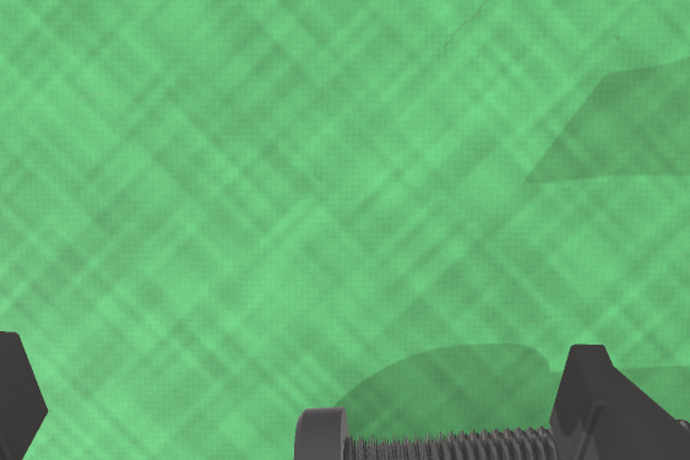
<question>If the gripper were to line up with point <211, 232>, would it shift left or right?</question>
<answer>Left.</answer>
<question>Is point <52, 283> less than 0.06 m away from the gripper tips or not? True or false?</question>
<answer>False.</answer>
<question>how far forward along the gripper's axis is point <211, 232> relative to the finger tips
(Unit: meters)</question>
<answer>0.066 m.</answer>
